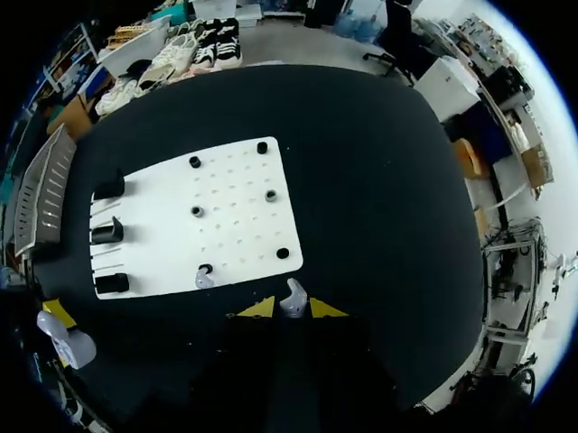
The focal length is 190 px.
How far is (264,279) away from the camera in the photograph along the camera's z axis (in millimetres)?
195

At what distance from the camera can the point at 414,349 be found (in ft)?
0.666

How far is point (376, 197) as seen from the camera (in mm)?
229

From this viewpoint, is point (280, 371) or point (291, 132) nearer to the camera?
point (280, 371)

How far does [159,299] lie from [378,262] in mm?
270

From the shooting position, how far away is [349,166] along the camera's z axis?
0.231 meters

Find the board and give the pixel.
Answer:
[236, 212]

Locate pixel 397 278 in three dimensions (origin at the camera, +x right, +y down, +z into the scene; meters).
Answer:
(0.137, 0.068, 0.216)

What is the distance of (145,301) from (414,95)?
24.60 inches

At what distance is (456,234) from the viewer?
9.65 inches

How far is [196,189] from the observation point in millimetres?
192

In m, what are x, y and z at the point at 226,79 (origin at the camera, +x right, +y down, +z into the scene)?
(-0.112, -0.247, 0.235)

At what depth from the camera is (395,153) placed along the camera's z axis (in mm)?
248

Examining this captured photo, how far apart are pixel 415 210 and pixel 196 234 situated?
0.288 metres

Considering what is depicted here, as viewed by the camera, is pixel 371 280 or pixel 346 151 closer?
pixel 371 280

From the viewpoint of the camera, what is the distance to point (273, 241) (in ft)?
0.638

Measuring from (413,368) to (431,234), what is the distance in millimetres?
222
